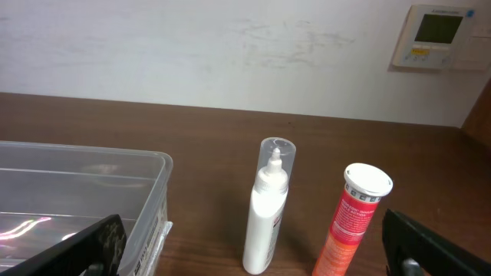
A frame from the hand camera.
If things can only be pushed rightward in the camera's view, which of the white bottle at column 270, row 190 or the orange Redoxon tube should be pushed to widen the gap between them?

The orange Redoxon tube.

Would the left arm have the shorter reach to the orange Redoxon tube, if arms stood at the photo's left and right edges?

No.

